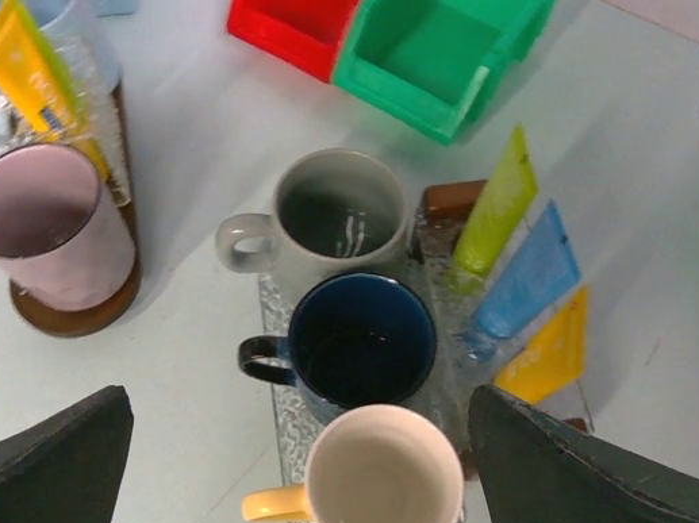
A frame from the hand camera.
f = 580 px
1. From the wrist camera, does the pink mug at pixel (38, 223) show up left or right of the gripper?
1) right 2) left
2
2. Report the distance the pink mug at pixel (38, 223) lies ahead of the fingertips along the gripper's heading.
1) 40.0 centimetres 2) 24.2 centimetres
2
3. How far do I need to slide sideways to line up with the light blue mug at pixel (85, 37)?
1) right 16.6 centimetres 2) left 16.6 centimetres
2
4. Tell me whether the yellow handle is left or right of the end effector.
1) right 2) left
2
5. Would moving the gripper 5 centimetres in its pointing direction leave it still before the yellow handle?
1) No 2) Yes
1
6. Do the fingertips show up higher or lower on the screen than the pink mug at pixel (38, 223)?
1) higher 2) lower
2
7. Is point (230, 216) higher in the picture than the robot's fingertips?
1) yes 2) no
1
